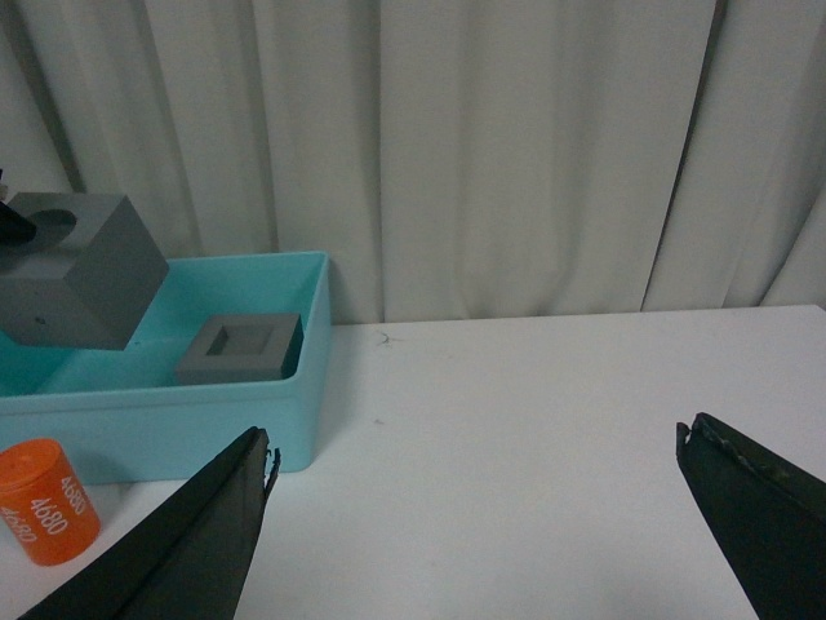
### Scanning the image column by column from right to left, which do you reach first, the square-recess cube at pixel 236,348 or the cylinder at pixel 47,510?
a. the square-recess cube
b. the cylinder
a.

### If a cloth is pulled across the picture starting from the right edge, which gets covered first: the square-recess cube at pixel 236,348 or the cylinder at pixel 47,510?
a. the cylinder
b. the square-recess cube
b.

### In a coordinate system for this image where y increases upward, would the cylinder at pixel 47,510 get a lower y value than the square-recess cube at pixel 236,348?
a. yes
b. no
a.

